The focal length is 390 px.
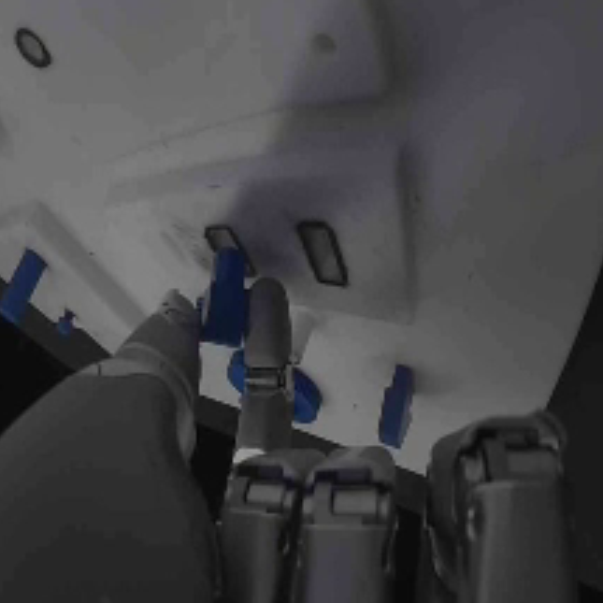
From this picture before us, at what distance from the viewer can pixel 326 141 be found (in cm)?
9.9

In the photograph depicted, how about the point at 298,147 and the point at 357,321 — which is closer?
the point at 298,147

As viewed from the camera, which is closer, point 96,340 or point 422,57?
point 422,57

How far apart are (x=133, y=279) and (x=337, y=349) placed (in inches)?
4.68

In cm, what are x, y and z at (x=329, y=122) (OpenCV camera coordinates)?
(0.8, -3.6, 9.4)

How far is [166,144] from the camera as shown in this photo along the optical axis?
0.118 m

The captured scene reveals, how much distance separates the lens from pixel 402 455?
235 mm

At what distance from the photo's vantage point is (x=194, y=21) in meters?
0.075

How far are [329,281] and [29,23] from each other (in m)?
0.110

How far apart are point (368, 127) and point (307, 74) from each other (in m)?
0.020

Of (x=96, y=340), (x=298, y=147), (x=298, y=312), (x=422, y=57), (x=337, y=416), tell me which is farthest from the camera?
(x=96, y=340)

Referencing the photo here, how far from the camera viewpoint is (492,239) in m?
0.099

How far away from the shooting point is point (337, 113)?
0.092 m

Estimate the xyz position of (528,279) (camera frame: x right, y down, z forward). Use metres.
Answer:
(0.064, -0.008, 0.101)

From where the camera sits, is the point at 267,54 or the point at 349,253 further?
the point at 349,253

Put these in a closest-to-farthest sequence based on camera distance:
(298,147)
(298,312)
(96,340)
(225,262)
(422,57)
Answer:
1. (422,57)
2. (298,147)
3. (225,262)
4. (298,312)
5. (96,340)

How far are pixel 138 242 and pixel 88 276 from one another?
0.242 ft

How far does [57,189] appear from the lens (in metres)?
0.159

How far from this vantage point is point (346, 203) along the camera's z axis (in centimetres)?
10.0

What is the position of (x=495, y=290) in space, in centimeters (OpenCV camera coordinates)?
(5.7, -0.5, 11.0)

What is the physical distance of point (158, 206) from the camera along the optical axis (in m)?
0.130

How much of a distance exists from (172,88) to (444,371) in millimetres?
125
